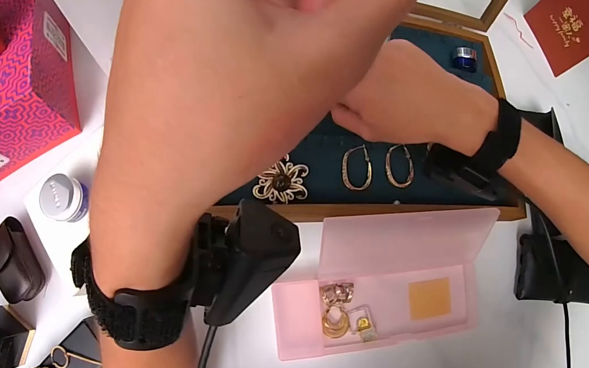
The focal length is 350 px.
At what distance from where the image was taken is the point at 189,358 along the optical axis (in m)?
0.181

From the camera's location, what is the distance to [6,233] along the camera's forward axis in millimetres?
252

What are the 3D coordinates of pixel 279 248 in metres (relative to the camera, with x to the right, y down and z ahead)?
(-0.007, 0.028, 0.150)

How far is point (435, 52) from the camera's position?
387 mm

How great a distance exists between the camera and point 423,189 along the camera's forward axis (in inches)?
13.13

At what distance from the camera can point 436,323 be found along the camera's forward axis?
318 millimetres

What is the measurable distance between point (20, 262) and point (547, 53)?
763 millimetres

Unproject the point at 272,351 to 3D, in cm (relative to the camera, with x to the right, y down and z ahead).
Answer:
(-2.1, 15.5, 29.6)

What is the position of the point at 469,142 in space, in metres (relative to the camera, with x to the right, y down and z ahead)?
(0.127, -0.035, 0.231)

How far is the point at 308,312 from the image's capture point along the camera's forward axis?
0.963ft

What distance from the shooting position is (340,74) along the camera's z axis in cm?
8.6

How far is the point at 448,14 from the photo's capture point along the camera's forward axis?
382 millimetres

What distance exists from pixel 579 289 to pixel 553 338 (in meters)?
0.075

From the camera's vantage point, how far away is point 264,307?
309 mm
